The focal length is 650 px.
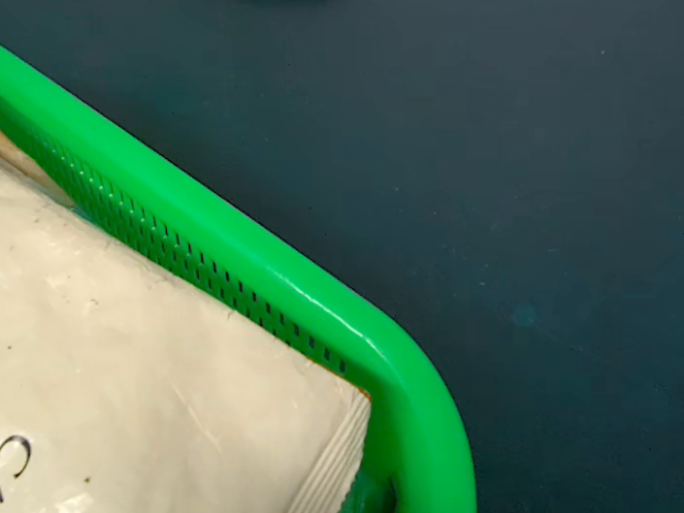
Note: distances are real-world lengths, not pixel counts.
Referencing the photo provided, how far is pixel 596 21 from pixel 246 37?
256mm

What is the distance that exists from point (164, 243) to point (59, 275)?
0.230ft

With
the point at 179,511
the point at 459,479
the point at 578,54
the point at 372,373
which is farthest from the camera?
the point at 578,54

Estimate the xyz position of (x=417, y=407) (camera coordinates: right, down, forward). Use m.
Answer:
(0.024, 0.047, 0.226)

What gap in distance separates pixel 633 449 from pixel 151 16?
0.425m

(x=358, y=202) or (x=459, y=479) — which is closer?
(x=459, y=479)

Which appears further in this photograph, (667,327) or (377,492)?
(667,327)

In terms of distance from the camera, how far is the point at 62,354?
0.208 meters

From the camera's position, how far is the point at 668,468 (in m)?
0.314

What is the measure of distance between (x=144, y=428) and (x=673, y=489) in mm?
237

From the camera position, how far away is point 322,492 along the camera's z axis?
0.654 ft

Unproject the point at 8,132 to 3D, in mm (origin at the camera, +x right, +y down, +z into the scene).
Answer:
(-177, -62, 325)

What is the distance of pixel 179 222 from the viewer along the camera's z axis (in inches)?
10.76

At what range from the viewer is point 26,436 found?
7.67 inches

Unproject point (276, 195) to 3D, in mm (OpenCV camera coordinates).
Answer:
(-41, -36, 399)

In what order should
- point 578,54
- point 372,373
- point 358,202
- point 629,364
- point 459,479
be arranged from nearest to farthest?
point 459,479 → point 372,373 → point 629,364 → point 358,202 → point 578,54

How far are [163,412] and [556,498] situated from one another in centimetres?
18.9

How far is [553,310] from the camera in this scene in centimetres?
35.8

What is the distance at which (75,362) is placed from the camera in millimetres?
207

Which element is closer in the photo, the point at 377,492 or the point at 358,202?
the point at 377,492

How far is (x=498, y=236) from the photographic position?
385 mm

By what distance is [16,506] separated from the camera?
0.611 feet

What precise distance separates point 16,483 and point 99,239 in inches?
3.23
